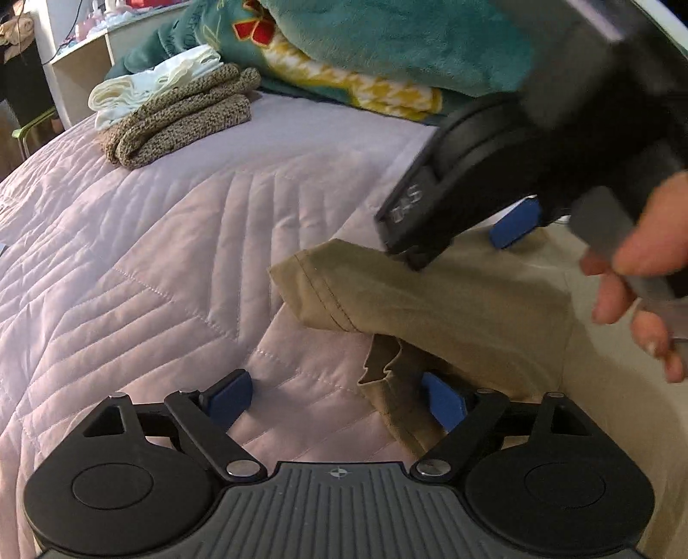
Camera-to-pixel (487, 364) range?
Its depth is about 14.2 centimetres.
How far away from the viewer does the tan cotton T-shirt at (452, 296) sit?
Depth: 17.1 centimetres.
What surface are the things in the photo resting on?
They are resting on a bed with a pale pink quilted cover.
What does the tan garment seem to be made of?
Woven fabric, perhaps cotton
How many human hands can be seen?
One hand
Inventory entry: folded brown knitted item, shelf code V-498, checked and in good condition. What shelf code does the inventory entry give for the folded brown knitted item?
The shelf code given is V-498.
